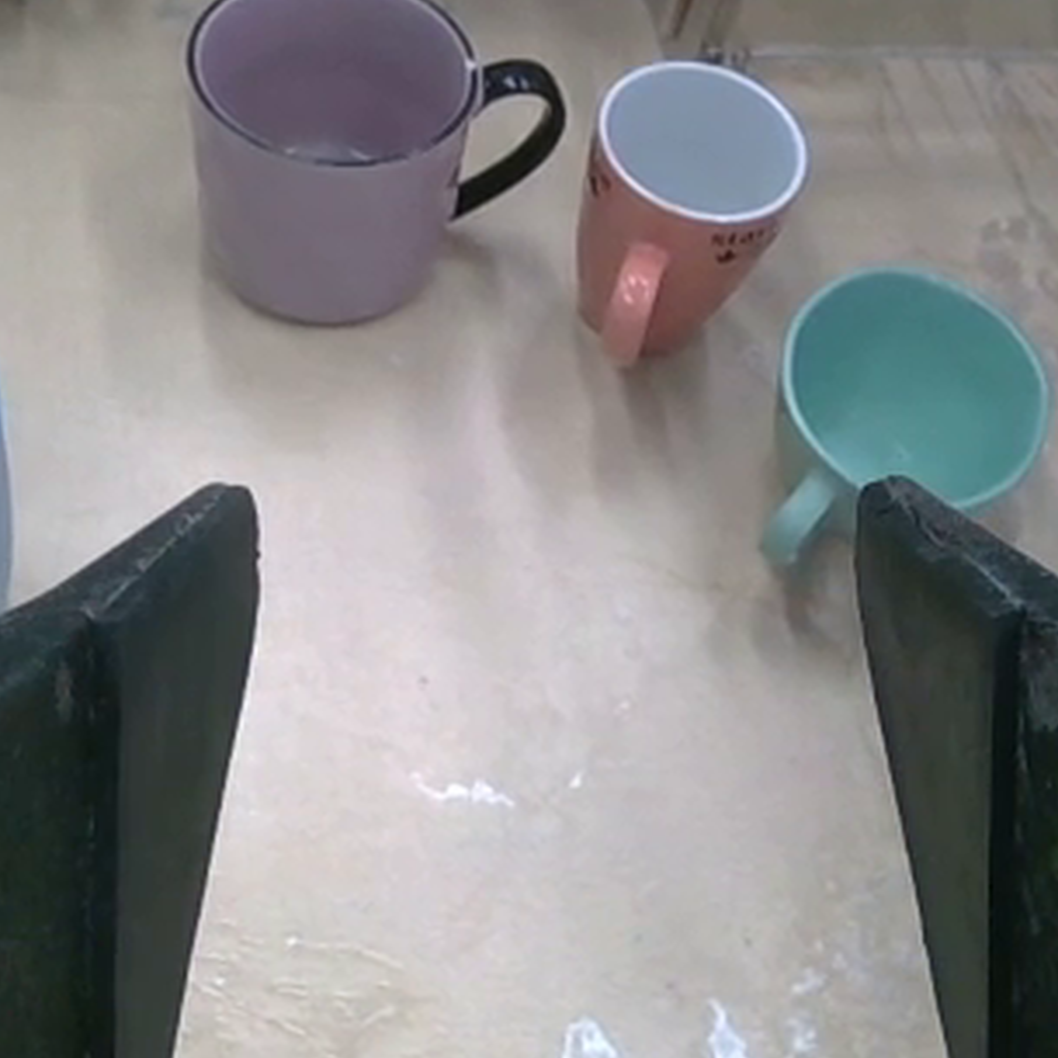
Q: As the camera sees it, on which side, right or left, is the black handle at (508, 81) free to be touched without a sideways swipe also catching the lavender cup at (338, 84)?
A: Right
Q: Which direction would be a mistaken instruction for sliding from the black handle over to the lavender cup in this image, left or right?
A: Right
